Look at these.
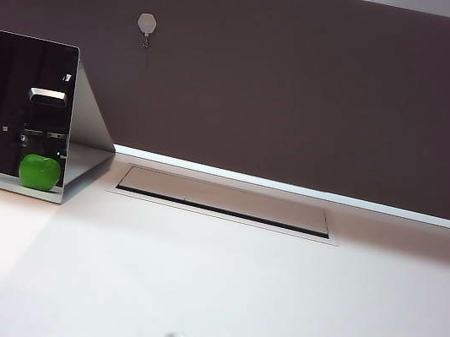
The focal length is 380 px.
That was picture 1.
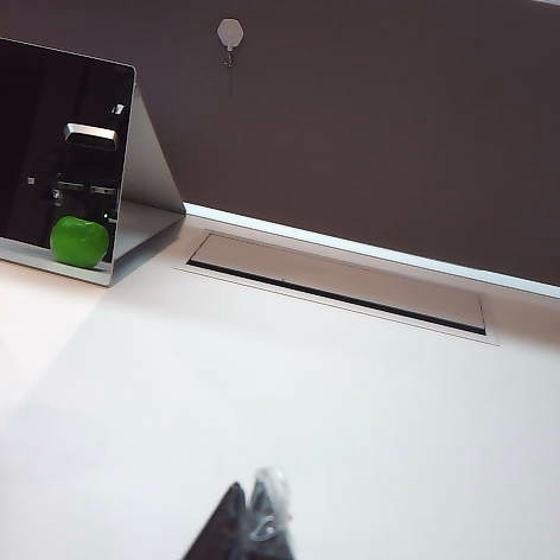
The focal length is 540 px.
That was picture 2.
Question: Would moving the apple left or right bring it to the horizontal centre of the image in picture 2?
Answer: right

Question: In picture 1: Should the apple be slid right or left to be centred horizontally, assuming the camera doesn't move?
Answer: right

